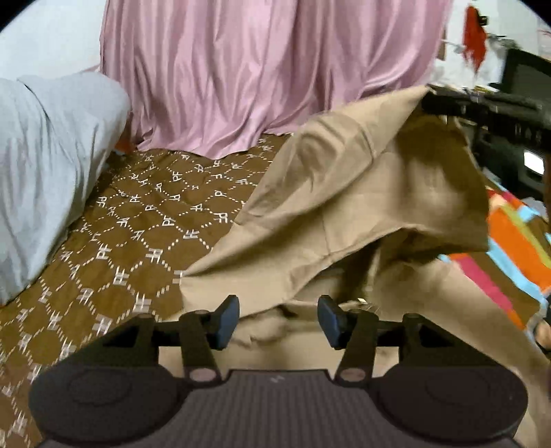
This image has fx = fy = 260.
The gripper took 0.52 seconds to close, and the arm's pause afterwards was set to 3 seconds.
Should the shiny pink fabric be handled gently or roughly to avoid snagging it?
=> Gently
Which is closest to the camera between the spot at pixel 445,100 and the spot at pixel 269,110?
=> the spot at pixel 445,100
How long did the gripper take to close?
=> The gripper took 0.52 seconds to close.
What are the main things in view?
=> Several fabrics and black gripper parts
What distance is the spot at pixel 91,306 from the camera at?
=> 29.0 cm
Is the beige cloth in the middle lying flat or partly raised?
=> Partly raised
How far away from the viewer does the pink satin curtain at 258,69 sit?
=> 73.7 cm
Distance of the brown patterned bedspread at 137,220 from the lens?
=> 45.8 cm
